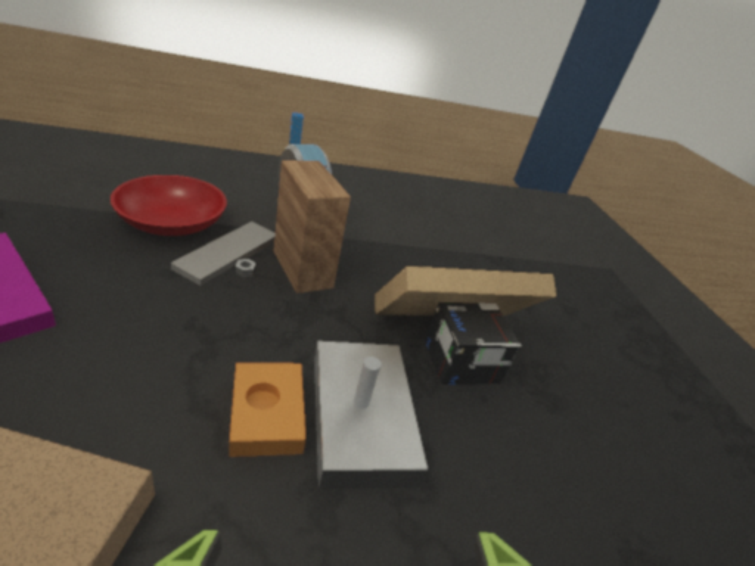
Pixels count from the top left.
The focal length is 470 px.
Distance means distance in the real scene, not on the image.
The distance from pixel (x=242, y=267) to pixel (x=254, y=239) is 5.3 centimeters.
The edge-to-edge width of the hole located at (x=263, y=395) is 2.3 centimeters.
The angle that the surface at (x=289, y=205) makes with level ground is 90°.
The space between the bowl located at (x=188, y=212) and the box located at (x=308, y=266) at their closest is 5.8 centimeters.
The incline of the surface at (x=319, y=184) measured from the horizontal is 0°.
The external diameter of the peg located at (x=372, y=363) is 1.1 centimeters.
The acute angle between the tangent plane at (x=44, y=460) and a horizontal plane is 0°.
